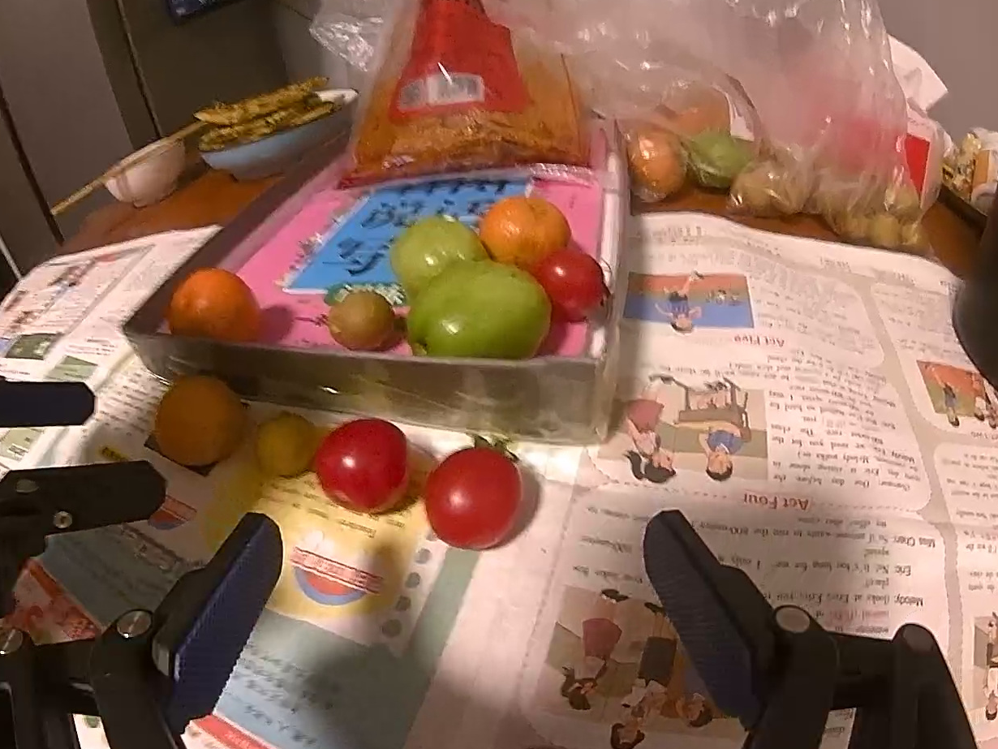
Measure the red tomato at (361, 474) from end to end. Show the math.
True span ~ 2.9 cm
Edges: (361, 419), (361, 511)
Apparent span = 511 - 419 = 92 px
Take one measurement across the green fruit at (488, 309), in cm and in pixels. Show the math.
True span ~ 4.8 cm
Edges: (411, 307), (549, 311)
Apparent span = sqrt((549 - 411)**2 + (311 - 307)**2) = 138 px
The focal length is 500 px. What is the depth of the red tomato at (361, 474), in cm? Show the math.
Distance from the camera = focal length * true span / apparent span = 500 * 2.9 / 92 = 15.8 cm
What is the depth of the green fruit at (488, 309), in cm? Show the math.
Distance from the camera = focal length * true span / apparent span = 500 * 4.8 / 138 = 17.4 cm
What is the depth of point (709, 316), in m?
0.21
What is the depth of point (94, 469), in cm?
11.3
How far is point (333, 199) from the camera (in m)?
0.34
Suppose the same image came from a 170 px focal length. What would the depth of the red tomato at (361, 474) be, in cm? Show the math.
Distance from the camera = focal length * true span / apparent span = 170 * 2.9 / 92 = 5.4 cm
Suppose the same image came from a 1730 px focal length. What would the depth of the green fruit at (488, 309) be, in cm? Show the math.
Distance from the camera = focal length * true span / apparent span = 1730 * 4.8 / 138 = 60.2 cm
